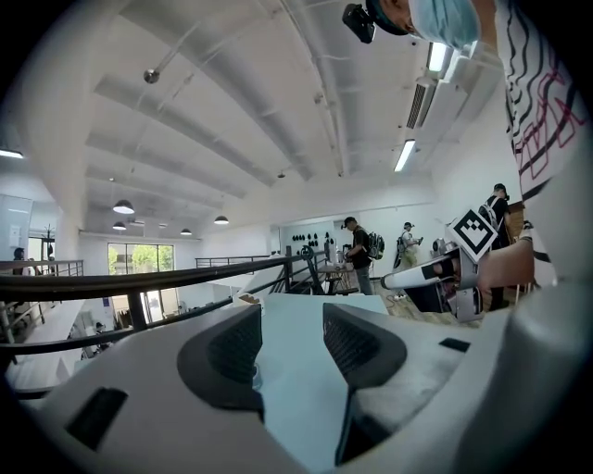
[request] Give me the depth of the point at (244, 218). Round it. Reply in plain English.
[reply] Along the camera's viewing axis, the point at (244, 218) is 5.7m out.
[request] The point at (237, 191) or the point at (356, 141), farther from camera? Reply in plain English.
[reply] Between the point at (237, 191) and the point at (356, 141), the more distant from the lens is the point at (237, 191).
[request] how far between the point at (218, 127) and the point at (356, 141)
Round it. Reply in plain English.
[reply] The Euclidean distance from the point at (218, 127) to the point at (356, 141) measures 3.3m.
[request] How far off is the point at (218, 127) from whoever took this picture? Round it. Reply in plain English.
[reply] From the viewpoint of this photo, the point at (218, 127) is 2.4m away.
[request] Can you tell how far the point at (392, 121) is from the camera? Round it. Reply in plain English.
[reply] The image puts the point at (392, 121) at a depth of 2.1m.
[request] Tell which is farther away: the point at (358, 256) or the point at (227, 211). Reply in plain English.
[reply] Of the pair the point at (358, 256) and the point at (227, 211), the one farther out is the point at (227, 211).
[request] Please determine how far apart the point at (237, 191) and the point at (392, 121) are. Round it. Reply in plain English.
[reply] The distance of the point at (237, 191) from the point at (392, 121) is about 5.5m.
